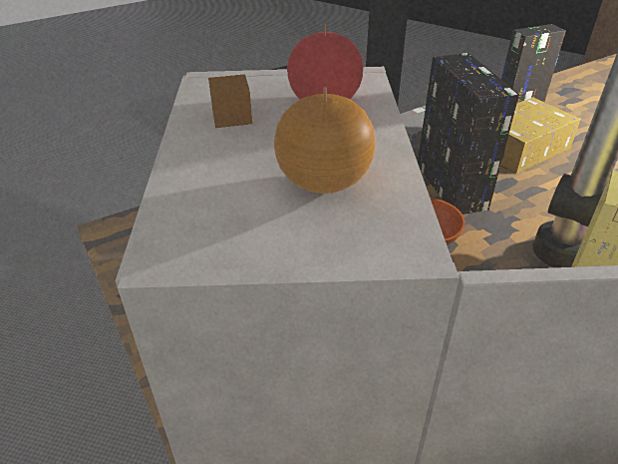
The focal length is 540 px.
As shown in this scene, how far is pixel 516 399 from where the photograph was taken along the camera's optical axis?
0.451 meters

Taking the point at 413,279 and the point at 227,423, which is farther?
the point at 227,423

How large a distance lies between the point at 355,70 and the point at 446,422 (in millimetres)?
331

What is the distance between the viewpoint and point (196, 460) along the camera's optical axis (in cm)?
50.9

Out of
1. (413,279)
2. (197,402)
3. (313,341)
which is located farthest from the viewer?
(197,402)

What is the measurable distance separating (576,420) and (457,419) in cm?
10.7

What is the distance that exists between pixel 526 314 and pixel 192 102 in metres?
0.385

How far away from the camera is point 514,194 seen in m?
0.897

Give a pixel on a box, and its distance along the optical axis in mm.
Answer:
(532, 60), 1008 mm

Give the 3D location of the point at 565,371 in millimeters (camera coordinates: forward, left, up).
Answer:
(429, -201, -110)

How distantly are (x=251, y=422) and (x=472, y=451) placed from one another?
0.682 feet

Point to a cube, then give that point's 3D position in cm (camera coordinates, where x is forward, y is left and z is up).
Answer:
(230, 101), at (51.0, 7.4, 12.4)

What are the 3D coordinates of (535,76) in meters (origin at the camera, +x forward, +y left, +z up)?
(1.034, -0.429, 0.295)

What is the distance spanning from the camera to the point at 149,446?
1.515 m

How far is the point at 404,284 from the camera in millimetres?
367

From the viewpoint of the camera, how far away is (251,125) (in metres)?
0.529

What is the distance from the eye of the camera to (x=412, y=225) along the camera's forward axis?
40.9 cm

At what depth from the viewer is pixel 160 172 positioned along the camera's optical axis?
1.531 ft
